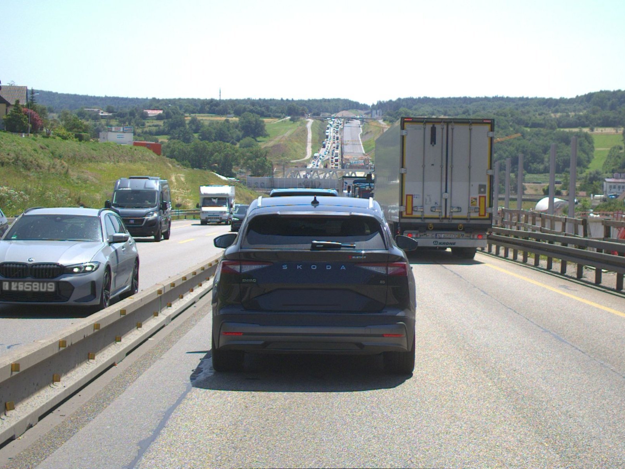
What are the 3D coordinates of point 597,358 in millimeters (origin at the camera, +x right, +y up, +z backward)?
(2977, -1280, -13928)

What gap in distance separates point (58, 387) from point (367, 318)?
257 centimetres

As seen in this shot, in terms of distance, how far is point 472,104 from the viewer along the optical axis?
36.7 meters

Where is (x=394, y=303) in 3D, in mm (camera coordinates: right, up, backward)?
(675, -565, -11012)

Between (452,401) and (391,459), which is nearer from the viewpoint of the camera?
(391,459)

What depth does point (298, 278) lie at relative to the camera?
36.0ft

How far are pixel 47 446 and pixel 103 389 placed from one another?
8.42 ft

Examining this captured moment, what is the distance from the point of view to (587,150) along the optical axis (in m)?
54.6

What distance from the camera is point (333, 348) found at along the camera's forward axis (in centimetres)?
1092

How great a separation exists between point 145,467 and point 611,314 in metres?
13.0

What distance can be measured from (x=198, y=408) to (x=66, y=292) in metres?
8.90

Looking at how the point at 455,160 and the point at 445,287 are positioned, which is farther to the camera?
the point at 455,160

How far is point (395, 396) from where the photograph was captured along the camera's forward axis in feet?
35.8

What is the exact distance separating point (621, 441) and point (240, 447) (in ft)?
8.52

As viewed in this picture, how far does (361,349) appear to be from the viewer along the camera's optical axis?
35.9 feet

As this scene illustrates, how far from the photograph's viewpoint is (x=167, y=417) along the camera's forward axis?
31.6ft

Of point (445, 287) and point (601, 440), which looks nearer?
point (601, 440)

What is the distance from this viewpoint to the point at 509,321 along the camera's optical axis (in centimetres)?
1818

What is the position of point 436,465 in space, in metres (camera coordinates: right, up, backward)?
(0.75, -1.38, -8.03)

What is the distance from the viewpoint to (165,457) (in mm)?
8226

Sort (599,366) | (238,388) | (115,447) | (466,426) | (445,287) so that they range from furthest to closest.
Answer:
(445,287), (599,366), (238,388), (466,426), (115,447)

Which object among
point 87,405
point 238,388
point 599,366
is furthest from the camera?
point 599,366

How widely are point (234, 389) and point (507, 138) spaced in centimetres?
2643
